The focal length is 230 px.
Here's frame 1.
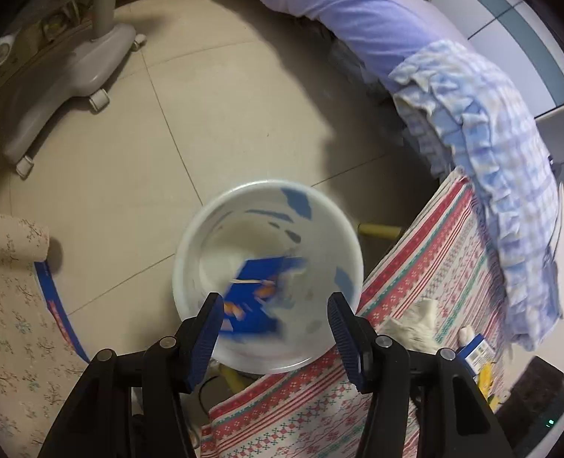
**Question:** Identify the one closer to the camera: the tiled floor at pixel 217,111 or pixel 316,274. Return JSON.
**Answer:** {"value": "pixel 316,274"}

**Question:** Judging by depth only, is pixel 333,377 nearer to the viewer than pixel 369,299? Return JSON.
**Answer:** {"value": true}

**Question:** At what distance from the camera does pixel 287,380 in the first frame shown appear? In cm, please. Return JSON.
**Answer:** {"value_cm": 20.2}

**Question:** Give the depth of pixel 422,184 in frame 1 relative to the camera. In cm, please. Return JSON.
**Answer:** {"value_cm": 70.1}

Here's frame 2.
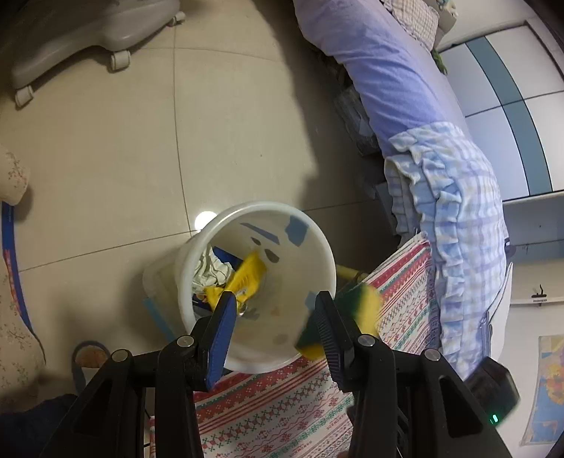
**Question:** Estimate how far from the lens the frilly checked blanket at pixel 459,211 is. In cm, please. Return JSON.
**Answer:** {"value_cm": 35.7}

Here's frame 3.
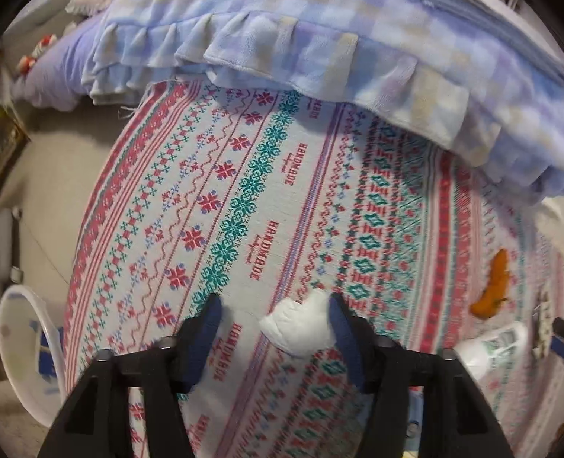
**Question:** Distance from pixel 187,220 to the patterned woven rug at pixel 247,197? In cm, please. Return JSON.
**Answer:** {"value_cm": 4.4}

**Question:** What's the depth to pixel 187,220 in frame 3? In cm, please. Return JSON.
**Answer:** {"value_cm": 14.5}

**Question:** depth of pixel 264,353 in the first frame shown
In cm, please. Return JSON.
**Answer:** {"value_cm": 21.0}

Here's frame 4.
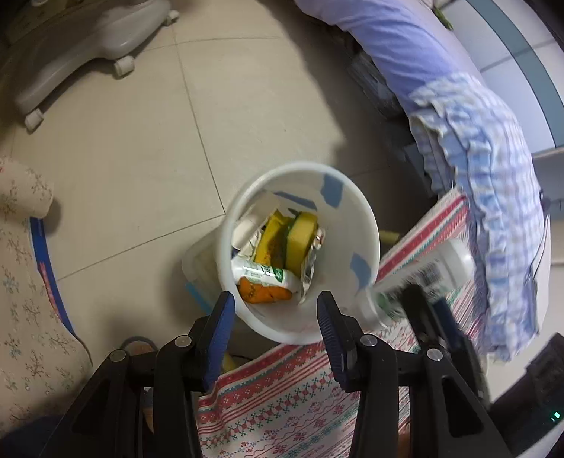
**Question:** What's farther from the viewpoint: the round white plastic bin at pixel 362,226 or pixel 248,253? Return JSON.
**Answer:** {"value": "pixel 248,253"}

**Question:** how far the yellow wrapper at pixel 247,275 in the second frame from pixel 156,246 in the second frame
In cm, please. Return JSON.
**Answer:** {"value_cm": 23.6}

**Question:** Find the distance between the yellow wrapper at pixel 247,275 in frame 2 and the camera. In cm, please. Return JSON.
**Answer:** {"value_cm": 31.7}

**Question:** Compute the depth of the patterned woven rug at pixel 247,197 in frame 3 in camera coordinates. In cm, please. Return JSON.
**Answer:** {"value_cm": 15.2}

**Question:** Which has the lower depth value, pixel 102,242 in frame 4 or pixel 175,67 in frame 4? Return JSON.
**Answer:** {"value": "pixel 102,242 in frame 4"}

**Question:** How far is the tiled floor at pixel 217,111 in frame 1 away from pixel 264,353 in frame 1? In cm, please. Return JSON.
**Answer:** {"value_cm": 54.7}

